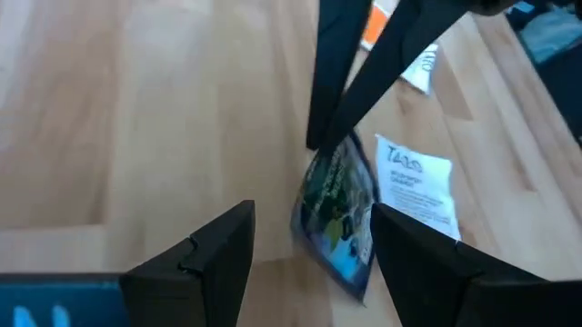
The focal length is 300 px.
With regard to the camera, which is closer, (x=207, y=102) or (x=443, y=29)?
(x=443, y=29)

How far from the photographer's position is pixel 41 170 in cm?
10.7

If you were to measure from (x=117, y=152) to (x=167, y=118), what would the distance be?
0.03m

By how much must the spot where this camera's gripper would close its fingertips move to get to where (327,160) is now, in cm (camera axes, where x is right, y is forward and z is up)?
(0.3, 0.5, 2.1)

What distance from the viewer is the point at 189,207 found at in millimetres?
125

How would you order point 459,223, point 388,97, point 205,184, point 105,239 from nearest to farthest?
point 105,239 < point 205,184 < point 459,223 < point 388,97

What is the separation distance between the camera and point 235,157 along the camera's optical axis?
0.473 feet

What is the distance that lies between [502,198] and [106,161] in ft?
0.89

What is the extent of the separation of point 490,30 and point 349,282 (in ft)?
1.37

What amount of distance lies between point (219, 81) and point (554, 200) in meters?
0.31

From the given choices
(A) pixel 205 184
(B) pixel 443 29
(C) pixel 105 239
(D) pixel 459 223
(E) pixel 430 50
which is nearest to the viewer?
(B) pixel 443 29

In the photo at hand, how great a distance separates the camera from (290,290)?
0.424ft

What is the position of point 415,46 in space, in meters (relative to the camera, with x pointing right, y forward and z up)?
(0.035, 0.083, 0.034)

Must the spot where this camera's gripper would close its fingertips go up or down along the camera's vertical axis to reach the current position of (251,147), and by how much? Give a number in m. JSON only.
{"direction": "up", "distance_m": 0.028}

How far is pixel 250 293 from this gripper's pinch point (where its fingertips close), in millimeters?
45

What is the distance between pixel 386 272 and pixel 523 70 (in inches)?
16.65

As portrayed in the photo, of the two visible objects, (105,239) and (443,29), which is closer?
(443,29)

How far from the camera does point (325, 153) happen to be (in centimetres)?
10.4

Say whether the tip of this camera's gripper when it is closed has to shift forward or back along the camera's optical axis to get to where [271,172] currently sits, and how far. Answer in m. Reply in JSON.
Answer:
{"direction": "forward", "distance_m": 0.040}

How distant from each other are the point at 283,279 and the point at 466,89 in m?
0.26

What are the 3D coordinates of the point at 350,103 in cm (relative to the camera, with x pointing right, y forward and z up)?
(1.8, 9.3, 2.0)

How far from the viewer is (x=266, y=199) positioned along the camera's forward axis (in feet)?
0.47

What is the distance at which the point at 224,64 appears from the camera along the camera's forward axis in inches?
6.50

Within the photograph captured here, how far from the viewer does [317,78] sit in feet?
0.31

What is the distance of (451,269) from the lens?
6.3 centimetres

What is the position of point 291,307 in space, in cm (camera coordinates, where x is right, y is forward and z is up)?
(-0.1, 12.6, -6.1)

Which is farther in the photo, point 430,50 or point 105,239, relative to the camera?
point 430,50
